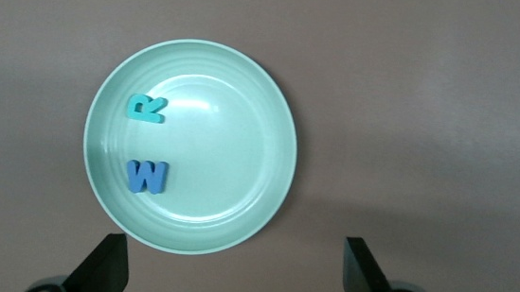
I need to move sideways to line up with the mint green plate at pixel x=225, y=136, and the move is 2.3 cm to the left.
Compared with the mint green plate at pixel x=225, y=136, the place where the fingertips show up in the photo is lower.
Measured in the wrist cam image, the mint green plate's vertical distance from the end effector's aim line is 2.6 cm up.
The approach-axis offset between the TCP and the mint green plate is 19.6 cm.
